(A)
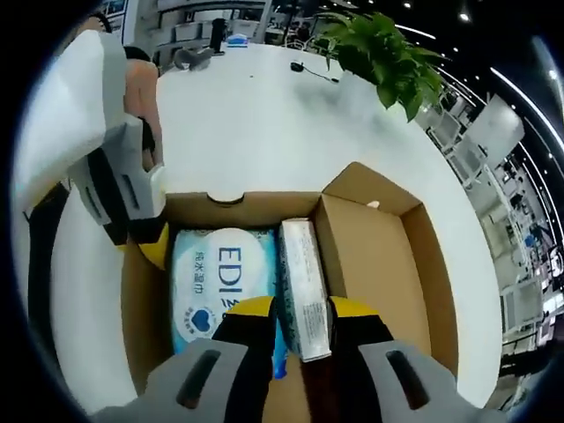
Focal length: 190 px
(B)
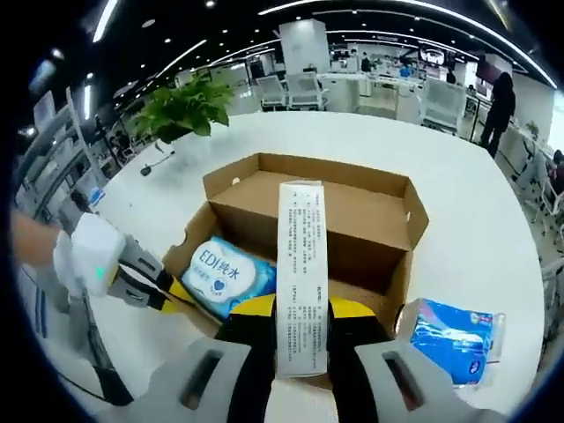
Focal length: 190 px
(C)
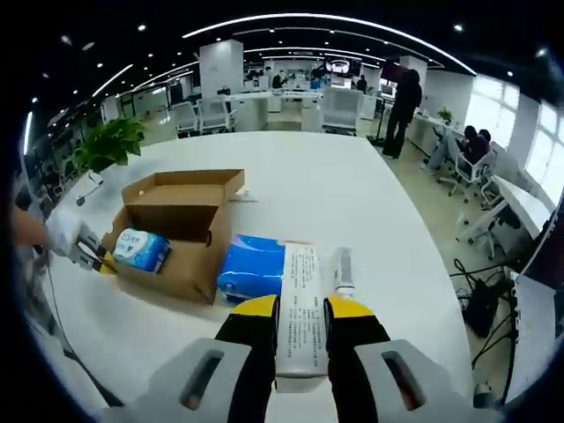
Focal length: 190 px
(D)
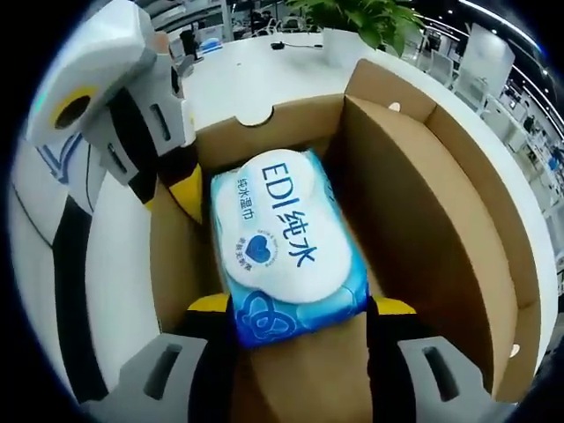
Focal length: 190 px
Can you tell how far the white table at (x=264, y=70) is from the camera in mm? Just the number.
386
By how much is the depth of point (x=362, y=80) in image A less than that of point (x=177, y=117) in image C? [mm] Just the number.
2001
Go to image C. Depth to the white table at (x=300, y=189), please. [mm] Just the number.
514
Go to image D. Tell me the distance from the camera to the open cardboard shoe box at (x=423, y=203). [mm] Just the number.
91
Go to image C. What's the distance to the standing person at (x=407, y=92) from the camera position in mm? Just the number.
1907
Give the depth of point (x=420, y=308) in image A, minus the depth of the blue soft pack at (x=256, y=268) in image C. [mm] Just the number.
-84
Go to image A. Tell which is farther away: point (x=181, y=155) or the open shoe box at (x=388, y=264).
point (x=181, y=155)
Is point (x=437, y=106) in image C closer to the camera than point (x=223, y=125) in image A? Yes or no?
No
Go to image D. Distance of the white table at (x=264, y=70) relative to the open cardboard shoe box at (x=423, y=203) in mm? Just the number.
506
